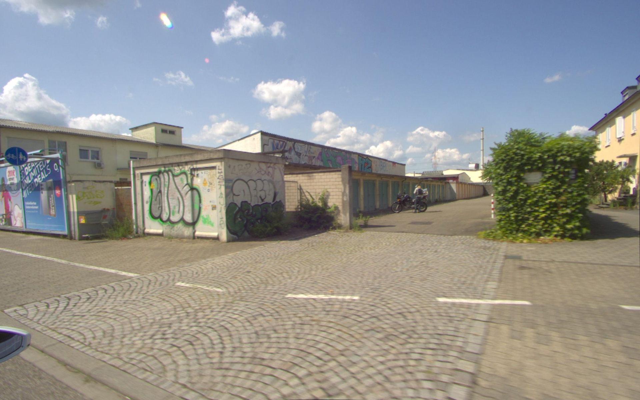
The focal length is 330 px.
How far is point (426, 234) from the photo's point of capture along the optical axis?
10.6 meters

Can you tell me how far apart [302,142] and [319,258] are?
55.1ft

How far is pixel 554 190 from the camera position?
872cm

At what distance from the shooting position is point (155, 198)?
1156 centimetres

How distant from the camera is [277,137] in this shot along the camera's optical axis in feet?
68.8

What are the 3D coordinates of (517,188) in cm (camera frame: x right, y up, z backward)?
(546, 48, -908)

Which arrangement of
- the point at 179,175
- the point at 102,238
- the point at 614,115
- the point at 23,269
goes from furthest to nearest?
the point at 614,115 > the point at 102,238 > the point at 179,175 > the point at 23,269

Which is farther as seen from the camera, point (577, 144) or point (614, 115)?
point (614, 115)

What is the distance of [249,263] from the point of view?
7.22m

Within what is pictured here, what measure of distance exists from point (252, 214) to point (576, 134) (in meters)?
9.61

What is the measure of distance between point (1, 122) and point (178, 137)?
16.6m

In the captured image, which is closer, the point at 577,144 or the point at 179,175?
the point at 577,144

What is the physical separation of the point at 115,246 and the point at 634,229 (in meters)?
15.8

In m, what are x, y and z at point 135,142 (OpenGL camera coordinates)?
(-20.49, 6.75, -36.28)

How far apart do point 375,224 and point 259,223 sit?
196 inches

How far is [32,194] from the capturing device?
43.8ft

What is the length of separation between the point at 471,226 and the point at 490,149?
16408 millimetres

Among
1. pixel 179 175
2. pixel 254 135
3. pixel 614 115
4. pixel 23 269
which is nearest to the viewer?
pixel 23 269

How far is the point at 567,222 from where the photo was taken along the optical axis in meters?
8.60

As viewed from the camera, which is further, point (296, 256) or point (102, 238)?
point (102, 238)

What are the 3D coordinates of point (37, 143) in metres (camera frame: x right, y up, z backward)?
(-24.39, 5.18, -28.21)

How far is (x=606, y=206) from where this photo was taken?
2073cm

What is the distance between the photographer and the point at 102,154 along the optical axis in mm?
33487
